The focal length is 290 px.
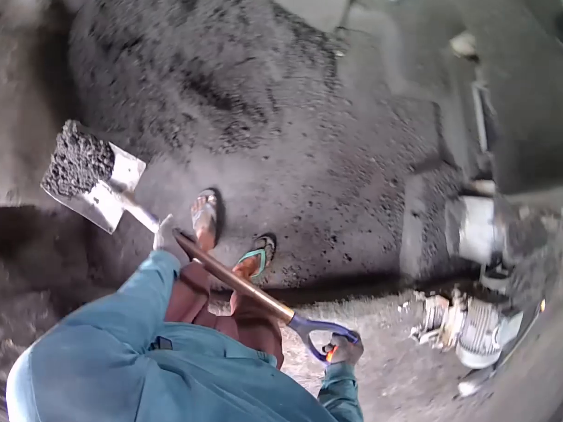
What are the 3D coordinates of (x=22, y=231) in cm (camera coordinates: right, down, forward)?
(-121.2, 10.7, 93.0)

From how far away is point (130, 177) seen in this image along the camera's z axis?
0.671 metres

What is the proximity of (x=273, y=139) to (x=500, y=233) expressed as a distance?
1041 millimetres

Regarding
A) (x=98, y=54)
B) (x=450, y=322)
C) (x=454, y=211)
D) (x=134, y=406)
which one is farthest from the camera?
(x=454, y=211)

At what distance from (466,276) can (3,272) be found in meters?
2.216

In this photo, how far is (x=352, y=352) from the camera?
60.0cm

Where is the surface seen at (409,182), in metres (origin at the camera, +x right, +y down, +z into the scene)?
(0.601, -0.130, 1.235)

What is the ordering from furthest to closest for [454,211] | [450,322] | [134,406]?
1. [454,211]
2. [450,322]
3. [134,406]

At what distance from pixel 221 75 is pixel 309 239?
0.799 metres

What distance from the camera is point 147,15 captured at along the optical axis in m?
0.753

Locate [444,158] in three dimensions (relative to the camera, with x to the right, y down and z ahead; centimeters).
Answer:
(81.5, -25.1, 122.8)

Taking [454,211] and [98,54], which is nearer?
[98,54]

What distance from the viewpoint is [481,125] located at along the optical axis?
1033 millimetres

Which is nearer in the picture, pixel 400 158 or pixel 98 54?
pixel 98 54

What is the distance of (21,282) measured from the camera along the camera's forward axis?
81.5 cm

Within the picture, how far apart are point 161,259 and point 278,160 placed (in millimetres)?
770

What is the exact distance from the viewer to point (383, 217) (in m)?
1.276

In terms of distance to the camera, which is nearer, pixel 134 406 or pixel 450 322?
pixel 134 406

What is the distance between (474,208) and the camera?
3.434 ft

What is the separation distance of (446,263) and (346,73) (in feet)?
3.322

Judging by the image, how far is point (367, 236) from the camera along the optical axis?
1.265 metres

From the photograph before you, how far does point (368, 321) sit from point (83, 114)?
147.6 centimetres

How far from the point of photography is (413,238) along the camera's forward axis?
121.1cm
